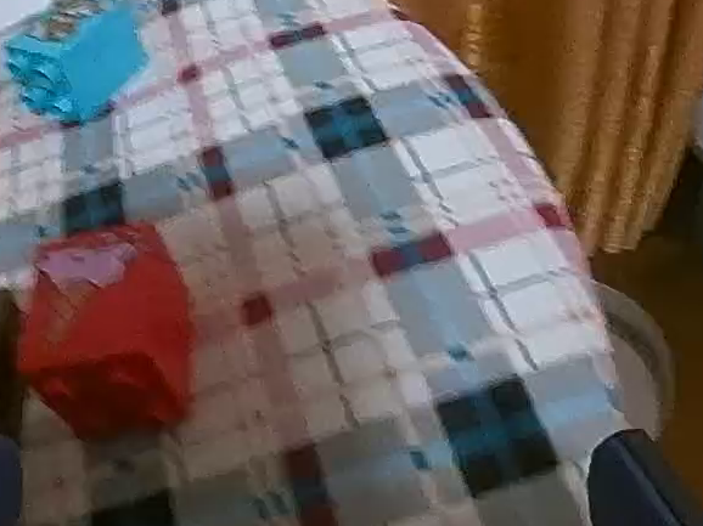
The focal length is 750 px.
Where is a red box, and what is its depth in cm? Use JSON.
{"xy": [107, 323], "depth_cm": 15.9}
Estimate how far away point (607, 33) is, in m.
0.625
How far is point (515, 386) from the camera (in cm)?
16.2
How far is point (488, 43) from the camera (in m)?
0.729
